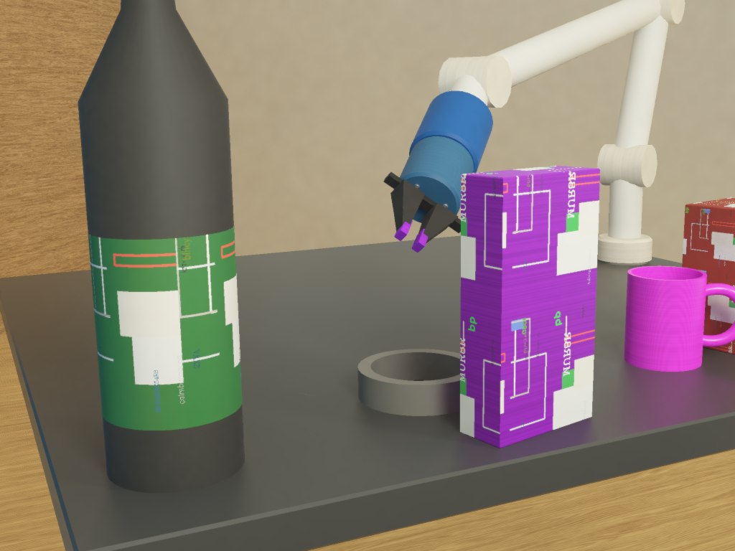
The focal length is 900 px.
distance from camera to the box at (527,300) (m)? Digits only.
0.597

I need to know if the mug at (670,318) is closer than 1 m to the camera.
Yes.

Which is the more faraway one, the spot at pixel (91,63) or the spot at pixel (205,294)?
spot at pixel (91,63)

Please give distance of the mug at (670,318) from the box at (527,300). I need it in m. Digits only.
0.214

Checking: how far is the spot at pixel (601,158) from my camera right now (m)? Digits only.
1.226

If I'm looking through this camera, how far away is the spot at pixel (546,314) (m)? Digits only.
0.611

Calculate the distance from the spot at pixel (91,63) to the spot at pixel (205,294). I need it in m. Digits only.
4.200

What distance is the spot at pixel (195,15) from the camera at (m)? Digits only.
4.623

